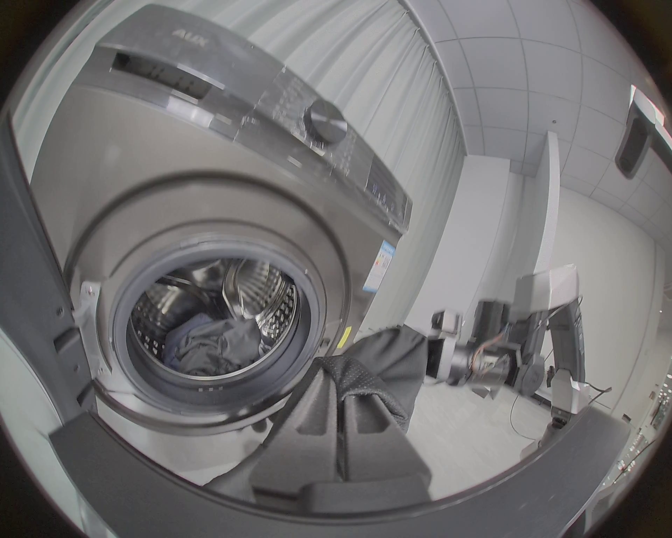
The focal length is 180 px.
Depth to the point at [232, 207], please. Report lengths in centimetres. A rough figure will do.
Answer:
Around 18 cm.
How far back from the lens is the point at [461, 121] in centimetres? A rough figure will do.
Answer:
168 cm.
I'd like the distance from the camera to the point at [241, 239]. Report lengths in centimetres. A rough figure will do.
Answer:
It's roughly 20 cm from the lens.
